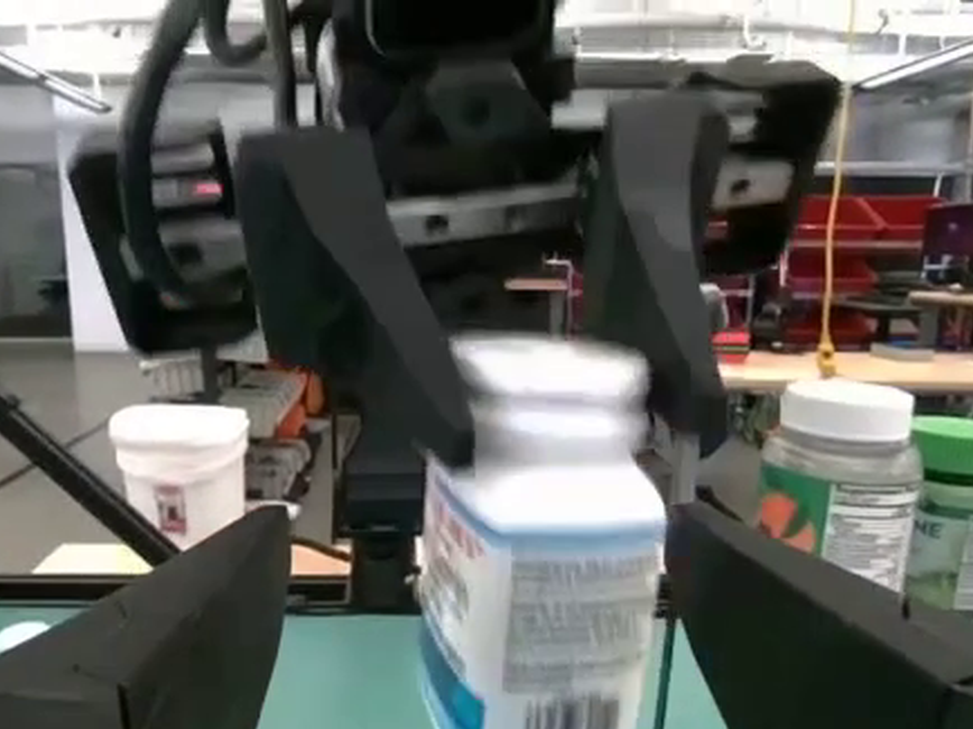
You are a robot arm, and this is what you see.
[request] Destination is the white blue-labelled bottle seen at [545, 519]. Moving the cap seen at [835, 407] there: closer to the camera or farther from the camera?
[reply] Closer.
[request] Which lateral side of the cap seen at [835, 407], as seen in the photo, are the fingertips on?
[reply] Left.
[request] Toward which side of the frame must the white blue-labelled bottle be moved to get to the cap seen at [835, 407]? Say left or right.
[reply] Right.
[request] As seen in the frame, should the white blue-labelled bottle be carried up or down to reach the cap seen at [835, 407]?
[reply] Up.
